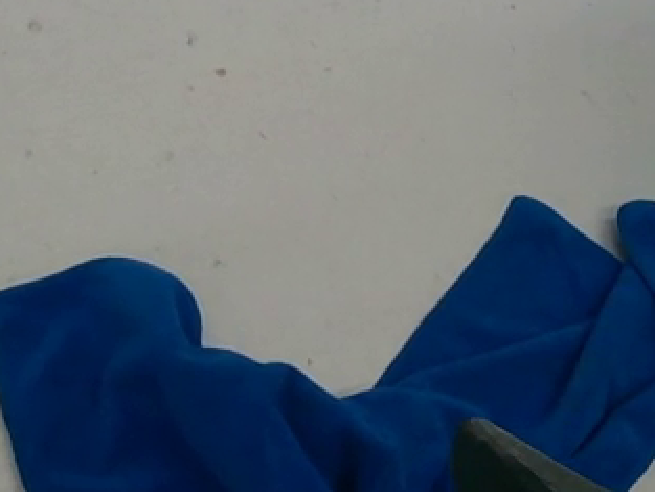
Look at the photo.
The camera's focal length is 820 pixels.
By how much does the camera's distance to the surface at (578,158) exceed its distance to the surface at (268,371)? Answer in cm.
21.7 cm, approximately.
Check whether the surface at (377,36) lies at a greater depth than the surface at (118,135). (Y/N)
Y.
Tell me how far into the scene the surface at (30,457) sits, measured from the camera. Answer in cm.
Depth: 34.3 cm.
Determine whether the surface at (275,204) is positioned at a distance of less than 20 cm from the camera. (Y/N)
N.
